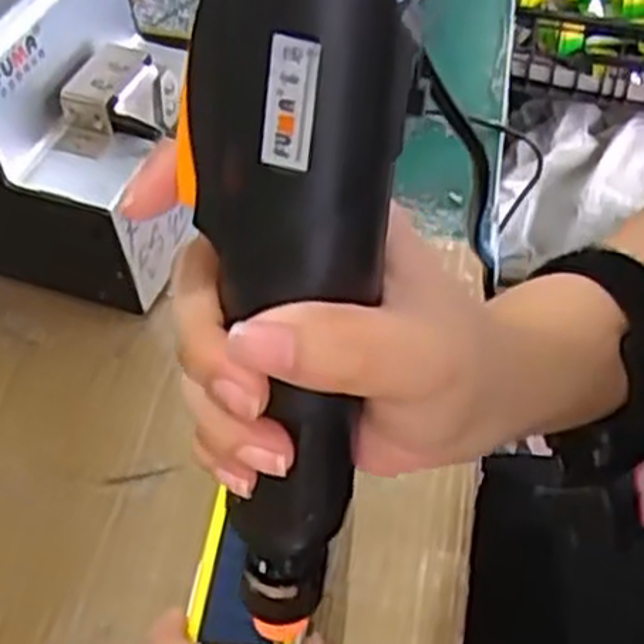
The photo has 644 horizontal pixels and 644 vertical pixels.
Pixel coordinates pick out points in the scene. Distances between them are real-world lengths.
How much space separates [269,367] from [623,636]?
335 millimetres

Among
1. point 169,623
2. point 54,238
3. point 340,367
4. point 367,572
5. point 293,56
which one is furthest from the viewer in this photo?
point 54,238

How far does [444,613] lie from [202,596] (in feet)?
0.316

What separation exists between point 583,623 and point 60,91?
1.189ft

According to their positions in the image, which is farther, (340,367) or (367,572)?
(367,572)

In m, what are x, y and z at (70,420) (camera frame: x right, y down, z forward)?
(-0.118, 0.045, 0.473)

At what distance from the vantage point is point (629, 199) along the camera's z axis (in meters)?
1.360

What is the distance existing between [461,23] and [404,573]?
39.0 centimetres

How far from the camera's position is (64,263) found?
49.4 cm

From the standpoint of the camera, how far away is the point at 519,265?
140.2cm

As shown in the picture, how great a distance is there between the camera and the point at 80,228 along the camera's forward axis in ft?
1.522

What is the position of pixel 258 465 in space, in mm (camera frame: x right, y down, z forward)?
(-16, 36, 257)

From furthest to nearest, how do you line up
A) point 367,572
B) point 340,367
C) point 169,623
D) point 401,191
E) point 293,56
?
point 401,191
point 367,572
point 169,623
point 340,367
point 293,56

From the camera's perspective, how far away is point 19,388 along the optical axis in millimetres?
486

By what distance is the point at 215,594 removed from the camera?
1.223 ft

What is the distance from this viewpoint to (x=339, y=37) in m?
0.198

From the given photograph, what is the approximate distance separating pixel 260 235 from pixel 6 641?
0.254 metres

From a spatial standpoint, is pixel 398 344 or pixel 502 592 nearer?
pixel 398 344

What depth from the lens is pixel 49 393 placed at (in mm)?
482

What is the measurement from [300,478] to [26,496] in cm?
21.6

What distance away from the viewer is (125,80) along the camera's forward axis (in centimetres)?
47.0

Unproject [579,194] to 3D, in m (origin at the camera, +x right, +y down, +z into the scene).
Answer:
(0.353, -0.176, 1.343)

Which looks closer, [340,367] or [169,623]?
[340,367]
